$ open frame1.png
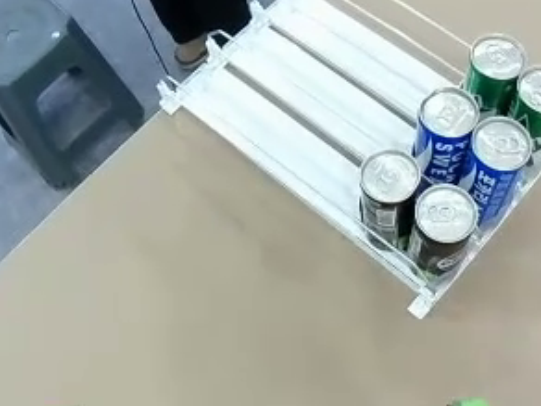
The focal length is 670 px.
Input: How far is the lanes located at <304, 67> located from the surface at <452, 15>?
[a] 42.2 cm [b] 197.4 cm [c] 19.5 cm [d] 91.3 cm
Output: [c] 19.5 cm
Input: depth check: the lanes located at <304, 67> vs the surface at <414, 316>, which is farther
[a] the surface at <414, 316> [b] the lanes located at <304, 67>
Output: [b] the lanes located at <304, 67>
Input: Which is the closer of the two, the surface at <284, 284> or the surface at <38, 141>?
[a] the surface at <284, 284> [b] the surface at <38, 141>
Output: [a] the surface at <284, 284>
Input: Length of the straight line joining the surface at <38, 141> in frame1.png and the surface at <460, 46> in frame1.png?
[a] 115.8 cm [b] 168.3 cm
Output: [a] 115.8 cm
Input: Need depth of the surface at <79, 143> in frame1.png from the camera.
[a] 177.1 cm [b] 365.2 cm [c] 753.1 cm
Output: [a] 177.1 cm
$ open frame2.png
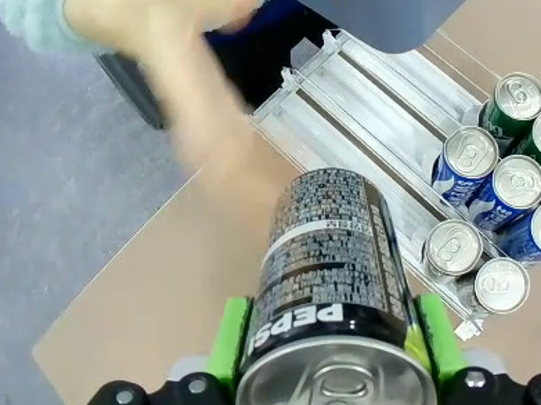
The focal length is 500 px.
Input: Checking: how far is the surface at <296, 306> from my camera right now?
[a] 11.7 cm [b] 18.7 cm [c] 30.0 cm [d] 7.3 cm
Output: [a] 11.7 cm
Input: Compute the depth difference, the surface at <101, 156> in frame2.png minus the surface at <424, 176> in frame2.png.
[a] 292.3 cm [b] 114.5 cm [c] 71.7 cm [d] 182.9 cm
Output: [b] 114.5 cm
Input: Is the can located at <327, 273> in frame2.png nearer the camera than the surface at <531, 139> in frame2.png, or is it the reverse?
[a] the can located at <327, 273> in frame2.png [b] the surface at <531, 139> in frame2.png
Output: [a] the can located at <327, 273> in frame2.png
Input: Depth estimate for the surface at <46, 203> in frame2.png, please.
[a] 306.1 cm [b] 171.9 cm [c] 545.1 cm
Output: [b] 171.9 cm
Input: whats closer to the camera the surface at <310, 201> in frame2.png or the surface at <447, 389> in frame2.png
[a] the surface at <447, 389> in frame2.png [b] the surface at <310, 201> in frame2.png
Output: [a] the surface at <447, 389> in frame2.png
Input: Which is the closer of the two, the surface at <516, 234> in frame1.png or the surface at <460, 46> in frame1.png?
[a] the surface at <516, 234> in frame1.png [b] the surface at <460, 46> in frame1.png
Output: [a] the surface at <516, 234> in frame1.png
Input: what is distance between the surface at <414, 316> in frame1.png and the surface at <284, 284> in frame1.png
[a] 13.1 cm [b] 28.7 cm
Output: [a] 13.1 cm
